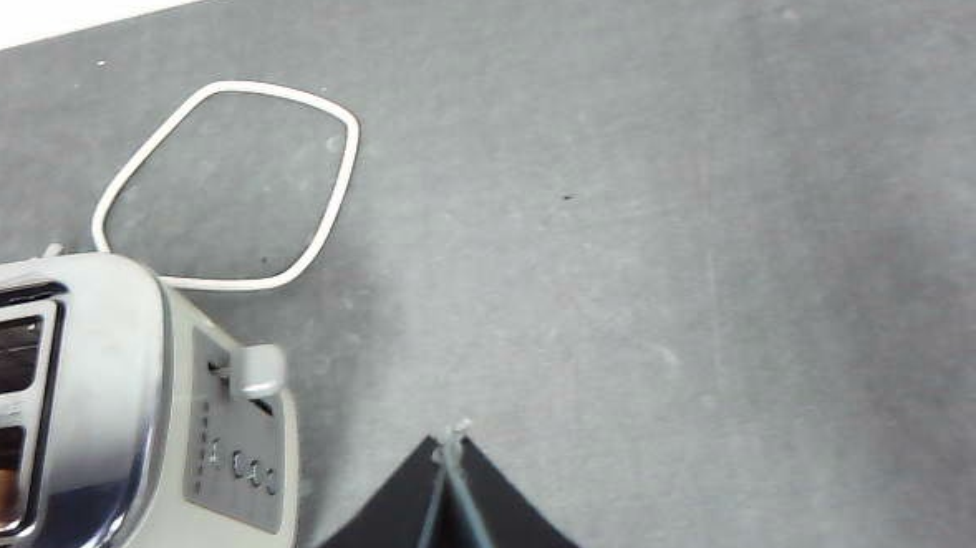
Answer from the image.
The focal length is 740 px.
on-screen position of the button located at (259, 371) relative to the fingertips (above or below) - above
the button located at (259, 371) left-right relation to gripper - left
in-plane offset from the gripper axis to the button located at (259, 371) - 0.09 m to the left; 0.08 m down
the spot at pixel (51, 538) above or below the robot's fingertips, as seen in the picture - below
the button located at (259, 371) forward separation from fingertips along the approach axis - 0.20 m
